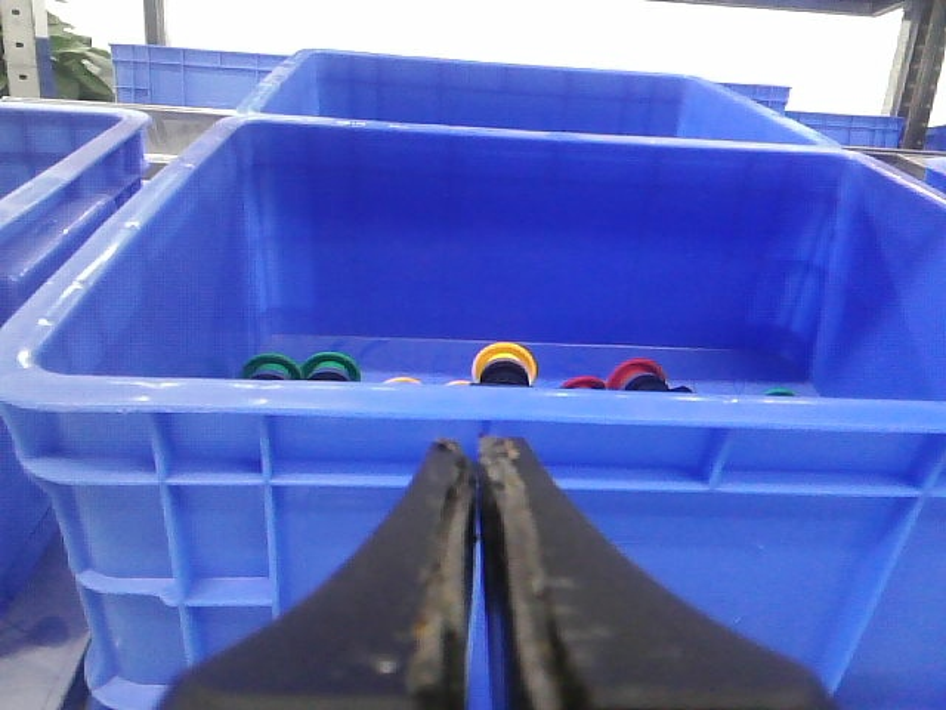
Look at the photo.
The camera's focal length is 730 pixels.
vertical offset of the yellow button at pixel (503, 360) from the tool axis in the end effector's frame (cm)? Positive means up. -9.8
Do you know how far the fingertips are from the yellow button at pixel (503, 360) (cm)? 31.3
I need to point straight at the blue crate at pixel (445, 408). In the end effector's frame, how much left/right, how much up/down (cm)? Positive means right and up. [-0.6, -2.1]
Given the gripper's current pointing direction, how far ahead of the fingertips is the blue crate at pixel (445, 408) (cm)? 8.4
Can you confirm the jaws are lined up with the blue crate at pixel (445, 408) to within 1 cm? No.
